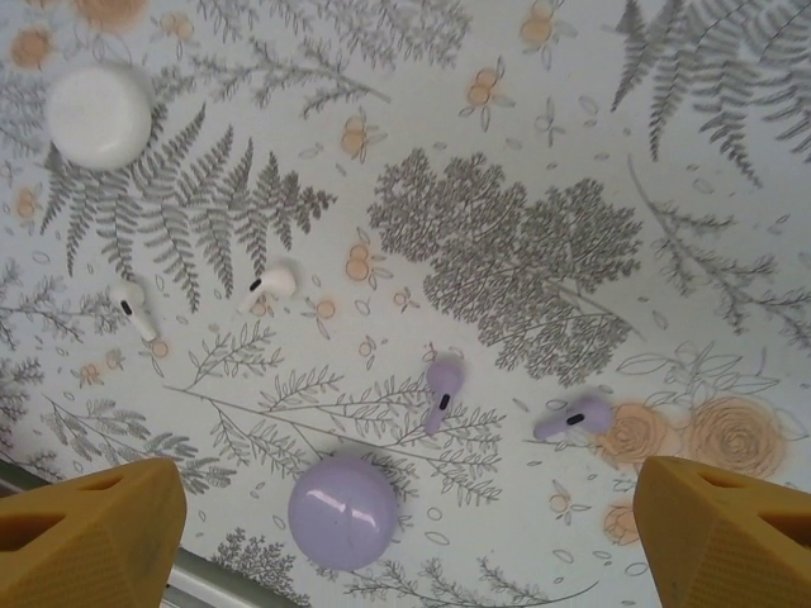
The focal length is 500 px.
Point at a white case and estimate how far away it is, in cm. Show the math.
Position in the image: (100, 117)
Edge pixels: (46, 116), (151, 116)
Apparent size = 151 − 46 = 105 px
Real size ≈ 4.8 cm
Distance = focal length × real size ÷ apparent size = 500 × 4.8 ÷ 105 = 22.9 cm
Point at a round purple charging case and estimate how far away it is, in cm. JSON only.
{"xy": [344, 513], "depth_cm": 21.5}
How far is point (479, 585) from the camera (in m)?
0.226
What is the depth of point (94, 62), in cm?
25.5
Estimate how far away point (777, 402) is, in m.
0.207
